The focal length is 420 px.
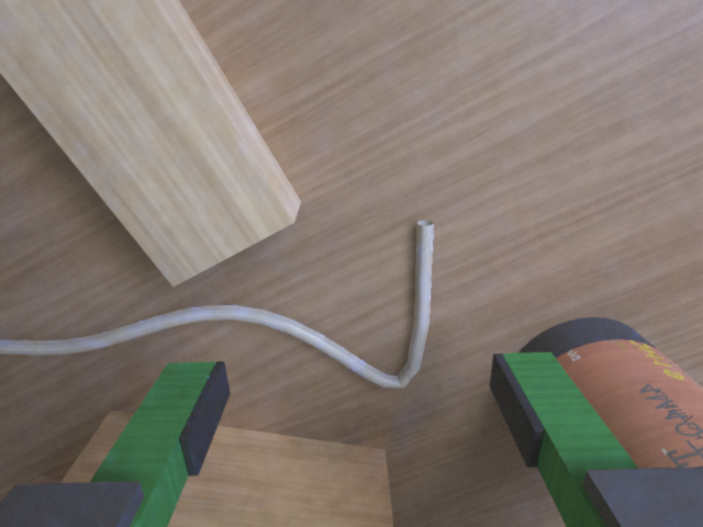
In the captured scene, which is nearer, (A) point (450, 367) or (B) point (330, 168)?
(B) point (330, 168)

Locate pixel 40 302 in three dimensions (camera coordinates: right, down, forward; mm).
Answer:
(-113, 14, 151)

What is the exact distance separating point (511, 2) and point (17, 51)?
0.127 metres

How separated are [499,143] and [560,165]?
22mm

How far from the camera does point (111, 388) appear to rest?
0.167m

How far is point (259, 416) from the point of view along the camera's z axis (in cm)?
17.5

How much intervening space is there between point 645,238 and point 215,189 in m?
0.144

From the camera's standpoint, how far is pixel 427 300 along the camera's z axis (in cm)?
14.8

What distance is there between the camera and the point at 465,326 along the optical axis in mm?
159

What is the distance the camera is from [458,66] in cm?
12.2

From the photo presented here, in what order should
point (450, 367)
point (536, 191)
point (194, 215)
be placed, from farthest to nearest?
point (450, 367) → point (536, 191) → point (194, 215)

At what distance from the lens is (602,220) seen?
0.142 metres

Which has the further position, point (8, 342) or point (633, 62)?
point (8, 342)

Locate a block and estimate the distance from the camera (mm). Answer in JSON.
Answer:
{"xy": [267, 480], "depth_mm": 158}

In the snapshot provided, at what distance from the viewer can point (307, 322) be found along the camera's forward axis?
0.156m

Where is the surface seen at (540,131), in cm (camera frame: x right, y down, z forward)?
(5.9, -4.1, 13.0)

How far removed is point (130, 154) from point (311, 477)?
13.2 cm

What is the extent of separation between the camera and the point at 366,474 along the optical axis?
0.558ft
